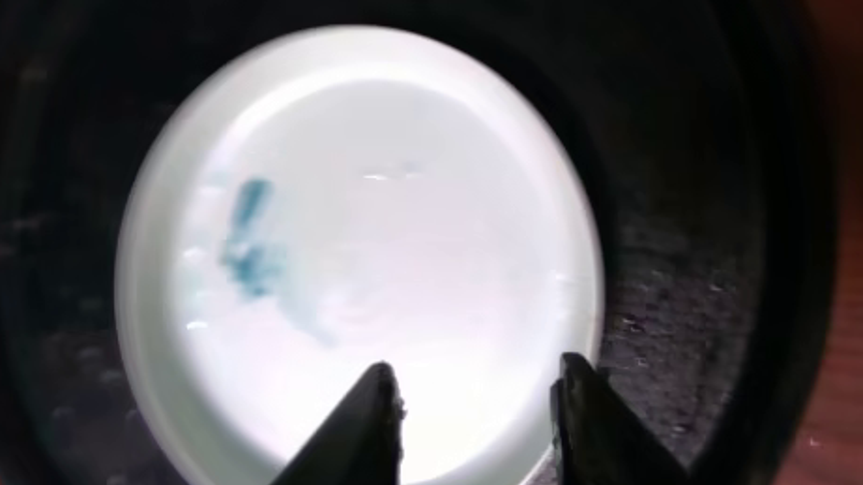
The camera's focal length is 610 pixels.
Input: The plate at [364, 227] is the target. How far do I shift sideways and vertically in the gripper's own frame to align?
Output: left 0.038 meters; down 0.040 meters
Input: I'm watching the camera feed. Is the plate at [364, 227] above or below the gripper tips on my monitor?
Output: above
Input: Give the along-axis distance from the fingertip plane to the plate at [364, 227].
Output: approximately 0.132 meters
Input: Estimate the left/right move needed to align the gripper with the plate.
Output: left 0.038 meters
